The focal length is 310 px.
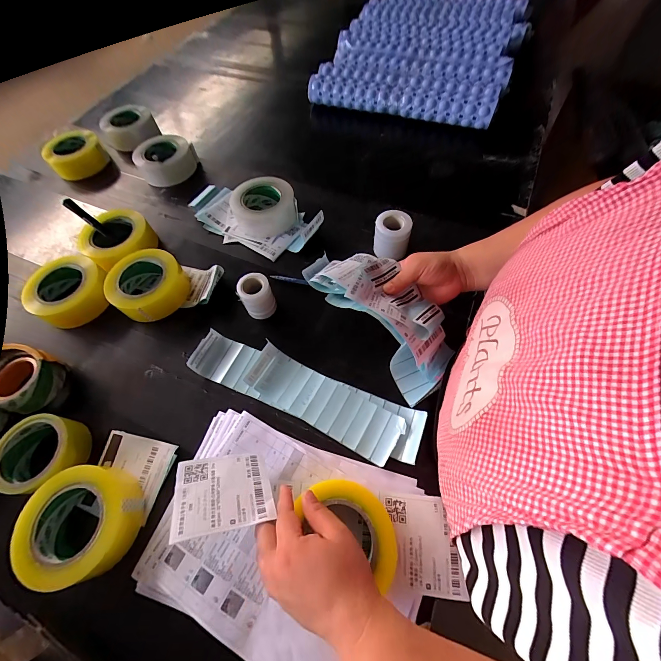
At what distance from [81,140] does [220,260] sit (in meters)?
0.540

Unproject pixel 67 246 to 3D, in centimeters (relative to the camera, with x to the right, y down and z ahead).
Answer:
(-53.4, -17.1, 63.4)

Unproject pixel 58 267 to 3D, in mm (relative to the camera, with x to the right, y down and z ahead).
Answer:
(-472, -109, 542)

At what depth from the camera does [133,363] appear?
509mm

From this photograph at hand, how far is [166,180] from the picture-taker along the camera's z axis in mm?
694

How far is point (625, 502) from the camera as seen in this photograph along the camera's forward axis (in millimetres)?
144

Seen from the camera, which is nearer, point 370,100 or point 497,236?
point 497,236

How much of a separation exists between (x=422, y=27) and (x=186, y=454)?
1323 millimetres

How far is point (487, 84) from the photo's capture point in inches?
29.98

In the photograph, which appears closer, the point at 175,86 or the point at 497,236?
the point at 497,236

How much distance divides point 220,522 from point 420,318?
0.329 meters

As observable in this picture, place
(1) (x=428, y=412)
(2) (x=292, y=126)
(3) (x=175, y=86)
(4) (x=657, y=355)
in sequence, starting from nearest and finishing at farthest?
(4) (x=657, y=355) → (1) (x=428, y=412) → (2) (x=292, y=126) → (3) (x=175, y=86)

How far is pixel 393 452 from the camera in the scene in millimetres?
414

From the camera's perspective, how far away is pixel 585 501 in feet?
0.517

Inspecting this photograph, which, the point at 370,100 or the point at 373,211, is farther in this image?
the point at 370,100

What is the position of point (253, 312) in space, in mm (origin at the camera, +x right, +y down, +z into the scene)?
(-127, -30, 513)

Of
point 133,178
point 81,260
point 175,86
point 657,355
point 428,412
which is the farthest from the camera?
point 175,86

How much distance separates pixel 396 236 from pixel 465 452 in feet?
1.228

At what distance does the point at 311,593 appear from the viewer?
264mm

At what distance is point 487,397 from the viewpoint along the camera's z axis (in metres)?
0.251

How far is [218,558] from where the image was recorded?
37.0cm

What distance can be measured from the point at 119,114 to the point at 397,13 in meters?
0.962

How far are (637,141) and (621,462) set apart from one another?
1420mm
